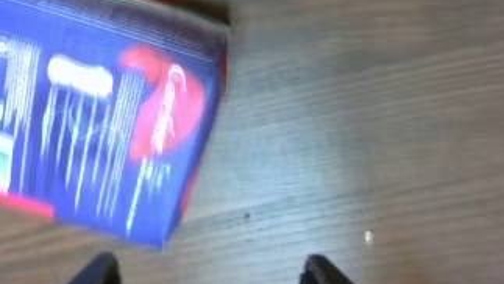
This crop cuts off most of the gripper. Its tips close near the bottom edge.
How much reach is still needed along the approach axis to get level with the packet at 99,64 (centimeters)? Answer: ~13.6 cm
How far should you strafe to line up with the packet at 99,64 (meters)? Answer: left by 0.049 m
